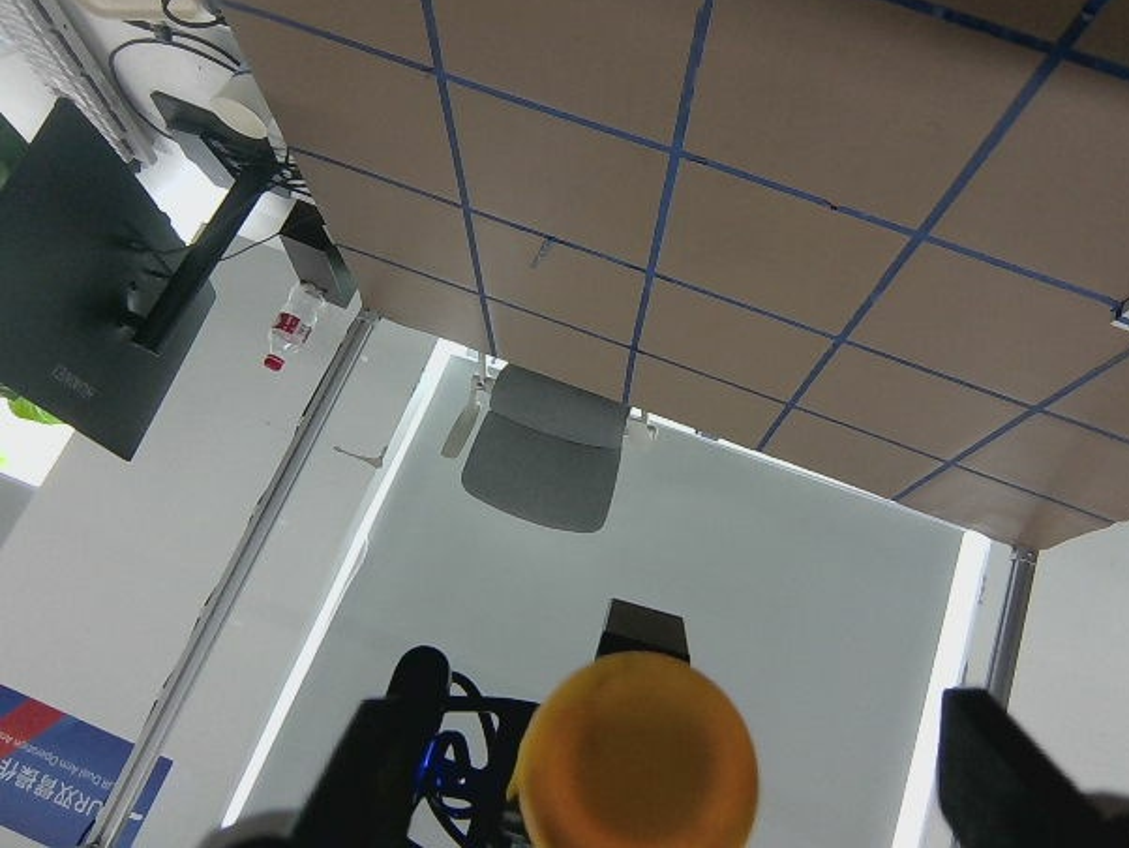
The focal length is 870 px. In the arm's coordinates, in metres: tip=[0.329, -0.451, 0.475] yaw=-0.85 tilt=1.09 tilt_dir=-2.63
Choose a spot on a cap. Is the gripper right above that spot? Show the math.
Cap: pixel (638, 758)
Spot straight below the gripper: above the image
Error right in the image ~ -0.002 m
Error up in the image ~ 0.023 m, after correcting for the viewing angle (in raw pixels, the point is below the landing spot)
Image right, in the arm's axes = (cos(yaw), sin(yaw)) = (cos(-0.85), sin(-0.85)) = (0.660, -0.751)
Image up, in the arm's axes = (-sin(yaw), cos(yaw)) = (0.751, 0.660)
Move = error right * image right + error up * image up = -0.002 * (0.660, -0.751) + 0.023 * (0.751, 0.660) = (0.016, 0.017) m
Goal = tip + move = (0.329, -0.451) + (0.016, 0.017) = (0.345, -0.434) m
Length of the move = sqrt(0.016**2 + 0.017**2) = 0.023 m
Lined up (within 0.02 m)? 0.023 >= 0.02, so no
